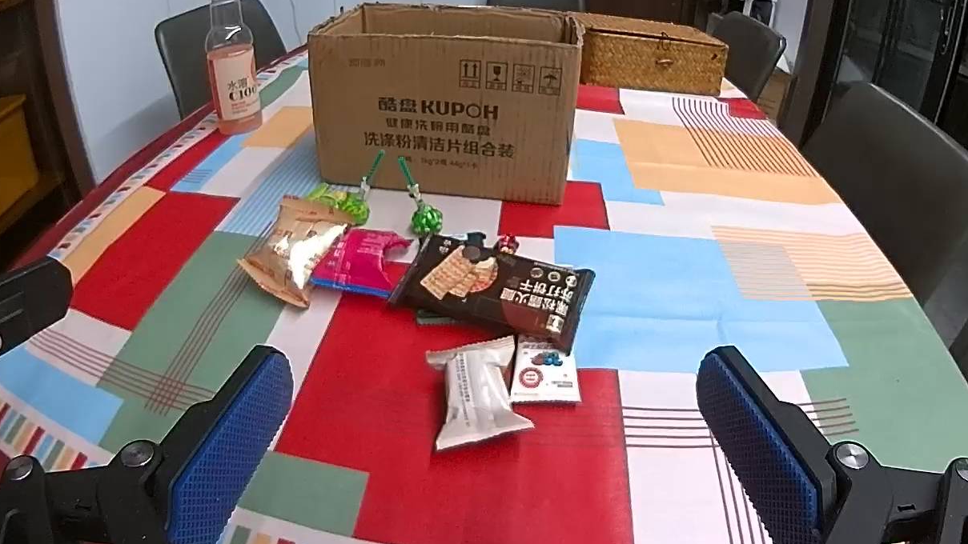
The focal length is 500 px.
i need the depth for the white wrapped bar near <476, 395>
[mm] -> 237 millimeters.
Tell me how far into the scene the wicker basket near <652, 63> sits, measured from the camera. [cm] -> The wicker basket near <652, 63> sits about 72.9 centimeters away.
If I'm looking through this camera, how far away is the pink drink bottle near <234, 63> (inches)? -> Close to 20.2 inches.
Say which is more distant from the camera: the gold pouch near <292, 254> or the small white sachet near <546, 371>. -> I think the gold pouch.
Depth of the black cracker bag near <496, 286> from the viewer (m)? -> Looks like 0.307 meters.
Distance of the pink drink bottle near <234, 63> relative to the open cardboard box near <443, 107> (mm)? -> That's roughly 306 millimeters.
